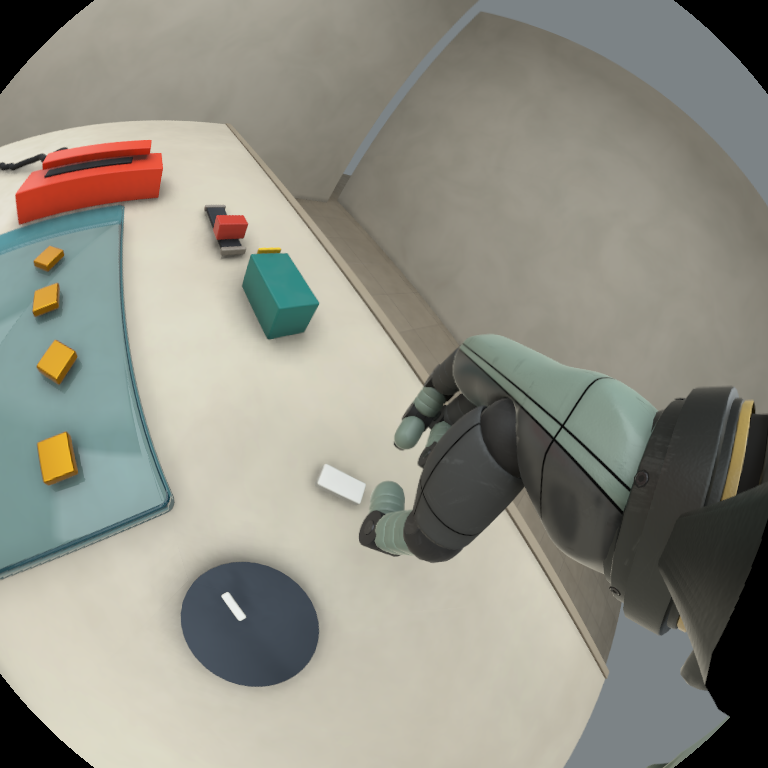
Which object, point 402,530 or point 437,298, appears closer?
point 402,530

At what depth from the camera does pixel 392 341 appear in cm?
40.7

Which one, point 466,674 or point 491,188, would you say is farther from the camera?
point 491,188

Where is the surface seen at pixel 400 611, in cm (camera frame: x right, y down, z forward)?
(1.5, 20.8, 20.8)

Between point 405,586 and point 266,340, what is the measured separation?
0.941ft

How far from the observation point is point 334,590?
0.638ft

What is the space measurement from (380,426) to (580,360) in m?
1.716

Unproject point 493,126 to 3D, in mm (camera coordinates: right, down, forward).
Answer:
(752, -1768, 1331)

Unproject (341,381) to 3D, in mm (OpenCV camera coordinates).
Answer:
(-47, -3, 320)

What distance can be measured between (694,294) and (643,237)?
0.443 meters

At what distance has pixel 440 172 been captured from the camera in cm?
172.1

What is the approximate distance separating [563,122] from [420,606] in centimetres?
229.7

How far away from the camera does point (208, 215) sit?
1.091 ft

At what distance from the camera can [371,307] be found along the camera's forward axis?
41.8 cm

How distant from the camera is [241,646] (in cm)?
12.1

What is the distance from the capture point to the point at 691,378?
1.005 meters

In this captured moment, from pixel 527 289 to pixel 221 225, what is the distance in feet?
5.849

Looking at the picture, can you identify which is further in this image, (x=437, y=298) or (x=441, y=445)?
(x=437, y=298)

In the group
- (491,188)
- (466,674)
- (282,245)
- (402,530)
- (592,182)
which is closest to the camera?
(402,530)

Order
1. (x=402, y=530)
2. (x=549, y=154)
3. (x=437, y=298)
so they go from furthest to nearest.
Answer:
(x=437, y=298) → (x=549, y=154) → (x=402, y=530)

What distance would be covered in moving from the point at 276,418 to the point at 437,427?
150 millimetres

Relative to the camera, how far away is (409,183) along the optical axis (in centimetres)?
191.5

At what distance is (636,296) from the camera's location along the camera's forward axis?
115.9cm
